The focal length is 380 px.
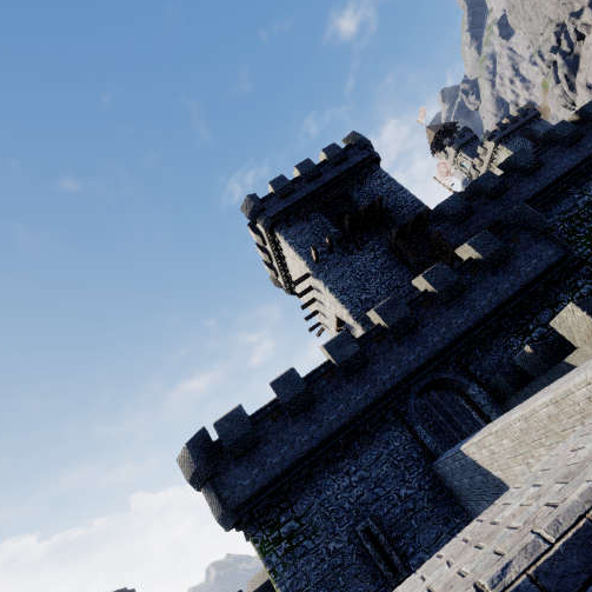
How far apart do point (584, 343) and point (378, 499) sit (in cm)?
968

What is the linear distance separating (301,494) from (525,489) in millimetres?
15422

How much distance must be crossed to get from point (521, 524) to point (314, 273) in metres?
24.9

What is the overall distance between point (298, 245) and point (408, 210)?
8.44 metres

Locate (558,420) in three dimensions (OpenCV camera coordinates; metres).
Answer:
(3.84, 1.82, 5.21)

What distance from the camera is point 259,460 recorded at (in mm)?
15810

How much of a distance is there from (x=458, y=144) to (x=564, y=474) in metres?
89.2

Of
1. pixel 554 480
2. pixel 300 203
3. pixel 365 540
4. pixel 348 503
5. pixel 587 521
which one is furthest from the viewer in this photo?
pixel 300 203

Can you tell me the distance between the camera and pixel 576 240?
2200 cm

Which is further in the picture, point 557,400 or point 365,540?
point 365,540

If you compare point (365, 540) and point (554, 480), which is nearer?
point (554, 480)

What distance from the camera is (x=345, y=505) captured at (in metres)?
14.8

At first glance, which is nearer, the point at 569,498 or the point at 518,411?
the point at 569,498

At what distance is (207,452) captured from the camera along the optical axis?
16325 mm

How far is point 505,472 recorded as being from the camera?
8071 mm

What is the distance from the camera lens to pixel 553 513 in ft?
4.13

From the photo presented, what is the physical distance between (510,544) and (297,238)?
27.0 metres

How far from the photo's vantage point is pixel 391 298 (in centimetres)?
1798

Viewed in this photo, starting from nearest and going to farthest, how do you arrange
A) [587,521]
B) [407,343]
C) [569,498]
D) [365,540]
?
[587,521] → [569,498] → [365,540] → [407,343]

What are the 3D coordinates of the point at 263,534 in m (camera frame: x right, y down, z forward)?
(-1.30, 9.72, 14.83)

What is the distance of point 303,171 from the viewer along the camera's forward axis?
29622mm

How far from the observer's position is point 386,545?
13717 mm

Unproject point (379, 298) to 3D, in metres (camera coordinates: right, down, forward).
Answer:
(5.51, 0.19, 24.29)
